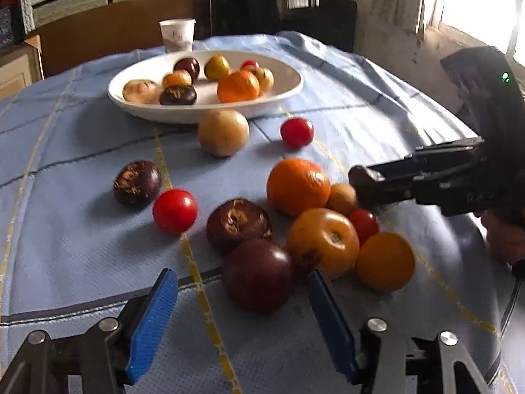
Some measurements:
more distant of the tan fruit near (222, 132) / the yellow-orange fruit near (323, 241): The tan fruit
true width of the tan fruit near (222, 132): 45 mm
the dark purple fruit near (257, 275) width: 37 mm
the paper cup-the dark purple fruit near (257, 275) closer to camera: The dark purple fruit
